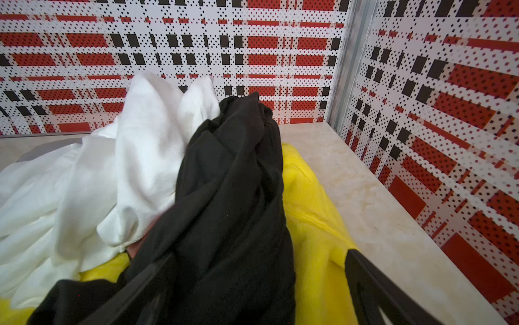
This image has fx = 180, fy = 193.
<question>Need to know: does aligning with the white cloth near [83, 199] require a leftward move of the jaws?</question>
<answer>Yes.</answer>
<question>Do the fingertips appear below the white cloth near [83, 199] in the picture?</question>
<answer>Yes.</answer>
